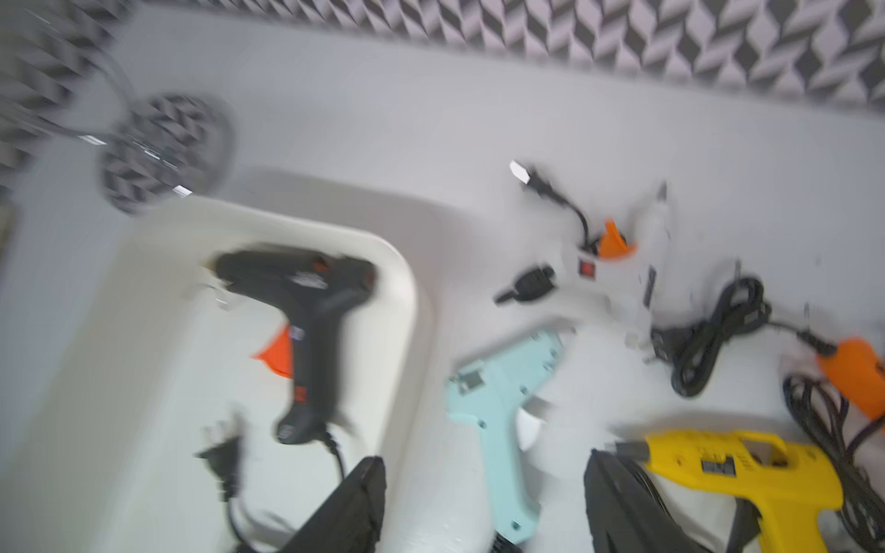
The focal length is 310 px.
Q1. Test item: indicate whether the pale blue gun @ (x=493, y=386) is located left or right of the gripper. Tell me briefly.
A1. My answer: right.

Q2. By how much should the gripper move forward to bring its tips level with the pale blue gun @ (x=493, y=386)? Tell me briefly.
A2. 12.4 centimeters.

Q3. how far r the fingers from the yellow glue gun @ (x=788, y=488)
Tell me briefly.
A3. approx 23.1 centimeters

